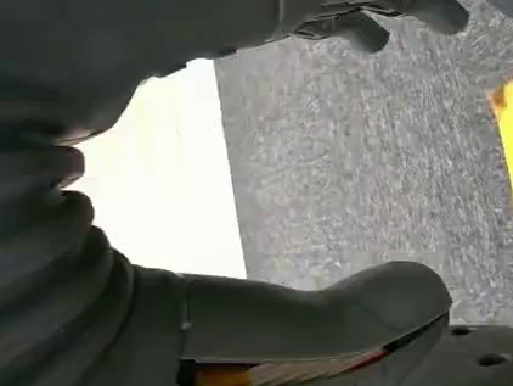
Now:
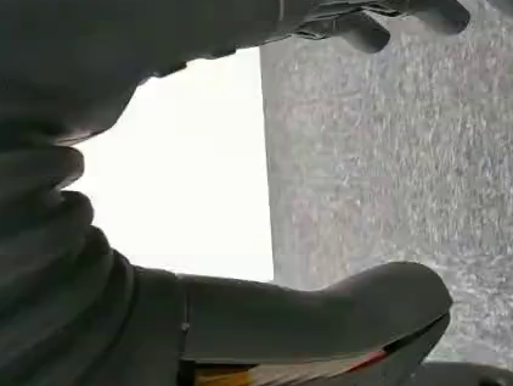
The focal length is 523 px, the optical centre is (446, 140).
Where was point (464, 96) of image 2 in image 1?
[428, 140]
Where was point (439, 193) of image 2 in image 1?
[416, 239]
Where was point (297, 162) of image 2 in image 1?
[271, 234]
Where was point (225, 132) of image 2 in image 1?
[195, 214]
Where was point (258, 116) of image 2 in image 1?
[227, 194]
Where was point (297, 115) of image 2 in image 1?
[266, 186]
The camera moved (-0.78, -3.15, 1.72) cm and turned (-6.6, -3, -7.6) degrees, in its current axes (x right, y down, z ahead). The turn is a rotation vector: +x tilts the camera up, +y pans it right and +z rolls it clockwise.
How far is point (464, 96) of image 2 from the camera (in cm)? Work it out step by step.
In image 1: (428, 140)
Lens distortion: small
Corrected for the turn = (428, 140) rotated by (6.6, 3, 7.6) degrees = (459, 79)
Parallax in y = 79 - 96 = -17 px
Pixels from centre = 79 - 140 = -61 px
Depth = (focal length * move down - pixels from centre * move ahead) / parallax = (523 * (-3.15) - (-61) * 1.72) / (-17) = (-1647.45 - (-104.92)) / (-17) = -1542.53 / (-17) = 90.7 cm
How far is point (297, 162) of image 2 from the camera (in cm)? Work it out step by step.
In image 1: (271, 234)
Lens distortion: small
Corrected for the turn = (271, 234) rotated by (6.6, 3, 7.6) degrees = (296, 151)
Parallax in y = 151 - 162 = -11 px
Pixels from centre = 151 - 140 = 11 px
Depth = (focal length * move down - pixels from centre * move ahead) / parallax = (523 * (-3.15) - 11 * 1.72) / (-11) = (-1647.45 - 18.92) / (-11) = -1666.37 / (-11) = 151.5 cm
